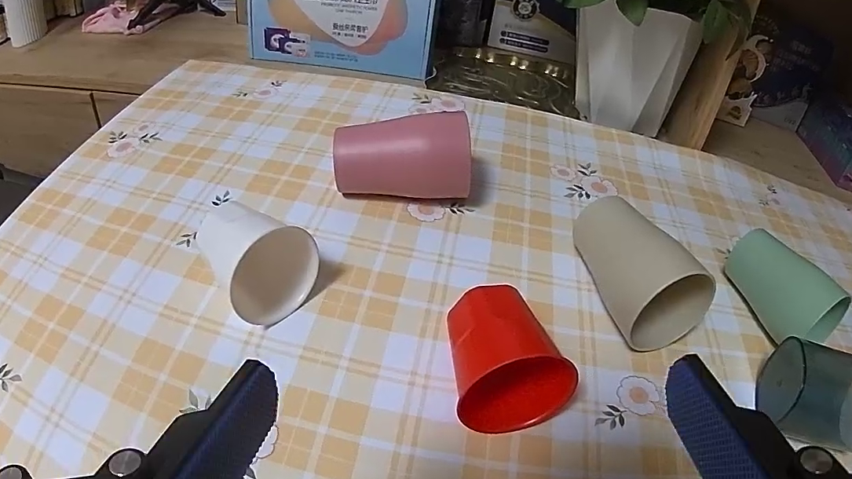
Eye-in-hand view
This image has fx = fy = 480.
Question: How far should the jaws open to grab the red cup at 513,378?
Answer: Probably around 2.1 inches.

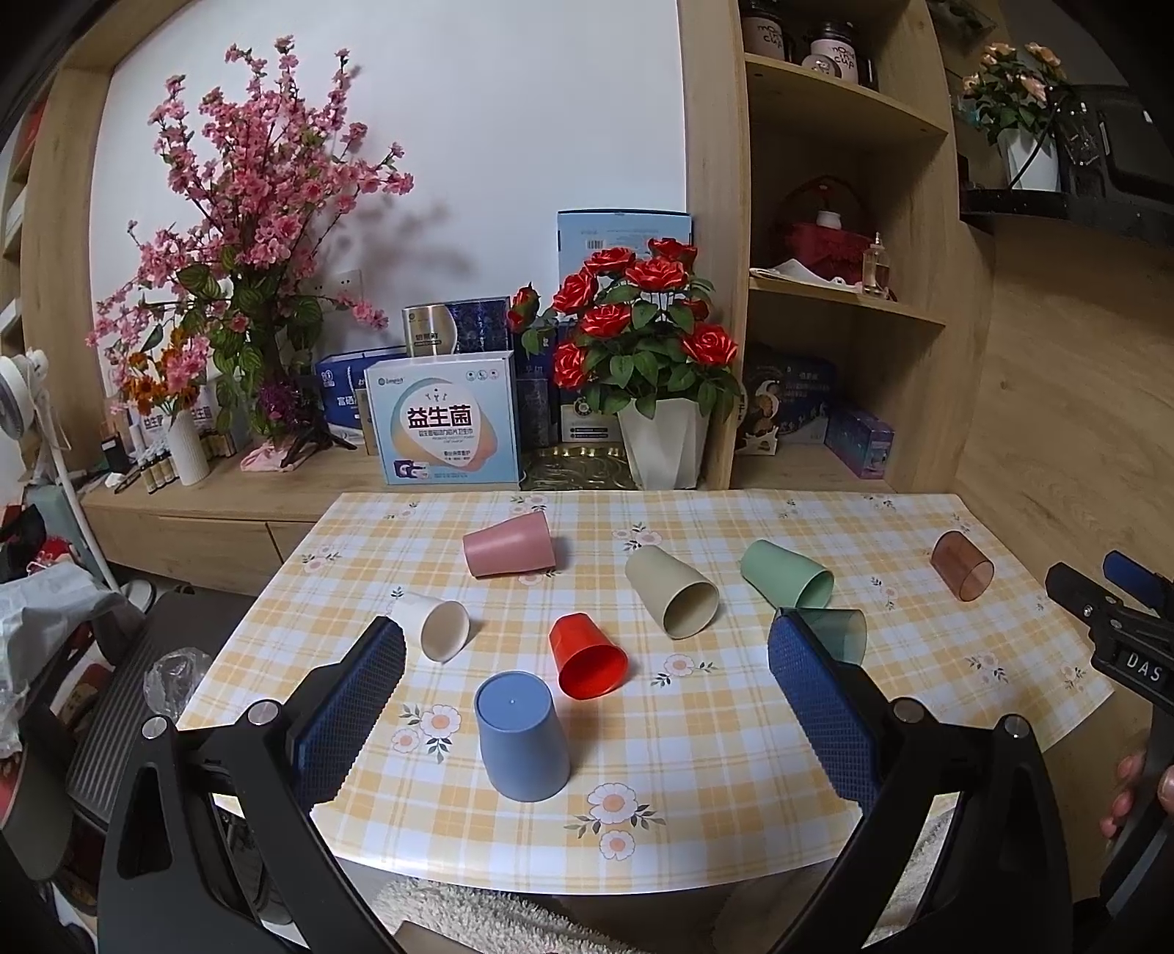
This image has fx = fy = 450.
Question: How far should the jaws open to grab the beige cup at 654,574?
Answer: Probably around 2.5 inches.

